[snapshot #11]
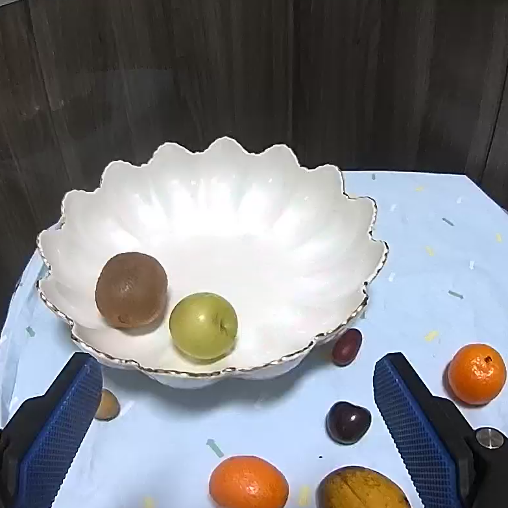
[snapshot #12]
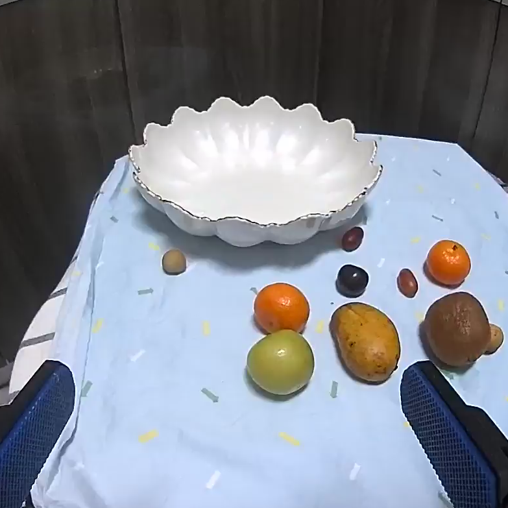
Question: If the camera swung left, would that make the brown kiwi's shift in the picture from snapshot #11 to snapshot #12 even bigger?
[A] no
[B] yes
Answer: B

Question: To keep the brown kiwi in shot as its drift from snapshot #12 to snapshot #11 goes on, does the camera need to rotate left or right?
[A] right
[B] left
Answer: B

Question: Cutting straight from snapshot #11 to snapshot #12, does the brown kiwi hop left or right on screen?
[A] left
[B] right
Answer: B

